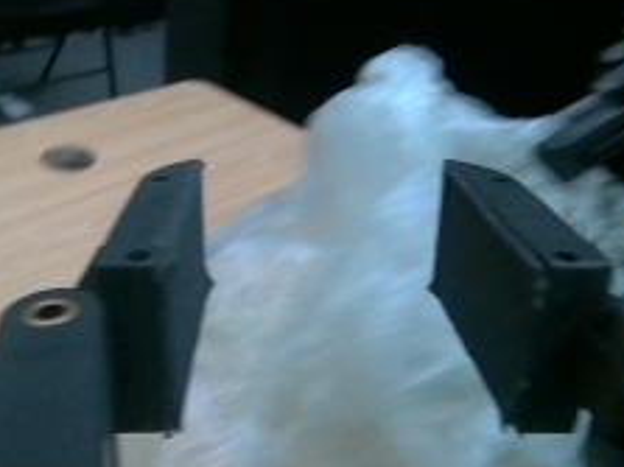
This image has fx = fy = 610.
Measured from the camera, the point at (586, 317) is 8.0 centimeters away.
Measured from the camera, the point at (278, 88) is 150.2 centimeters away.
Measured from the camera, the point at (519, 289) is 8.3 centimeters away.
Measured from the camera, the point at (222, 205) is 53.2 centimeters away.
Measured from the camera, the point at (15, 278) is 40.7 centimeters away.
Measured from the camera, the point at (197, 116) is 67.0 centimeters away.
